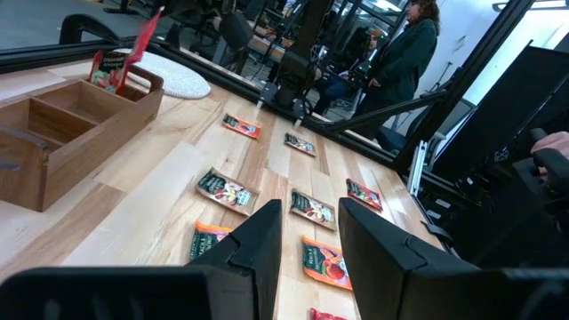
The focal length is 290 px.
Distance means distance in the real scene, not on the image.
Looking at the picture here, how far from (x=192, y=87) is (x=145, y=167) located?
311 millimetres

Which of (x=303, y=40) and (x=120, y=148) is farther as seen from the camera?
(x=303, y=40)

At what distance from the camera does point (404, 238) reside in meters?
0.07

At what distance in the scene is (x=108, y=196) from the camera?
0.28 metres

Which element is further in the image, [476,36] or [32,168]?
[476,36]

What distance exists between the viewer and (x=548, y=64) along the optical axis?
7.277 ft

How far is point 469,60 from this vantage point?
67.8cm

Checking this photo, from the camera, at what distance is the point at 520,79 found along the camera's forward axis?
2.40 meters

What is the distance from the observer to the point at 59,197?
252mm

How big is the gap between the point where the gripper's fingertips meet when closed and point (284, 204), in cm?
30.6

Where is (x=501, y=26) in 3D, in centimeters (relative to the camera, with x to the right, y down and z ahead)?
(48.3, -30.8, 63.9)

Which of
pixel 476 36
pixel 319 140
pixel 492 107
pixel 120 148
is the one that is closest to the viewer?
pixel 120 148

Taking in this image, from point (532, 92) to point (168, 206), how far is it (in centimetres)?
290.5

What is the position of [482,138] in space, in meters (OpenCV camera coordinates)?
(1.699, -0.222, 2.478)

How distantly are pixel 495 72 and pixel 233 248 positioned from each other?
151.09 inches

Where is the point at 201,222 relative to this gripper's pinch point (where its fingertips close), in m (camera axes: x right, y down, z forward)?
(-0.100, 0.043, 0.195)

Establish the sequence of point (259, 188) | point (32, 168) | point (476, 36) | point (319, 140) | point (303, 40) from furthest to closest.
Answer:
point (476, 36)
point (319, 140)
point (303, 40)
point (259, 188)
point (32, 168)

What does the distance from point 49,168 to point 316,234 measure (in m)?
0.29

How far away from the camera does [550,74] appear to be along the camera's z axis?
216.7 centimetres

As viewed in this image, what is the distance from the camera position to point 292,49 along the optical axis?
0.66 meters

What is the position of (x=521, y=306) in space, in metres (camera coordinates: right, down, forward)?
(0.029, 0.018, 0.036)

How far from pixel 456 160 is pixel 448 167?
0.322 ft

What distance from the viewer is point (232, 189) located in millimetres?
375

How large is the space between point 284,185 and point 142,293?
0.43 m

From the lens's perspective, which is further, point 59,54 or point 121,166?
point 59,54

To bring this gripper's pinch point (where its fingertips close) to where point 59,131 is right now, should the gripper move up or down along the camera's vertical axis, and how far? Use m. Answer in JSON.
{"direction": "up", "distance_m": 0.053}

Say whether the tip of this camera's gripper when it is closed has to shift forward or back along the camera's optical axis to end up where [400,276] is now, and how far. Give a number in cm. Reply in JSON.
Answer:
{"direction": "back", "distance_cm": 4.9}
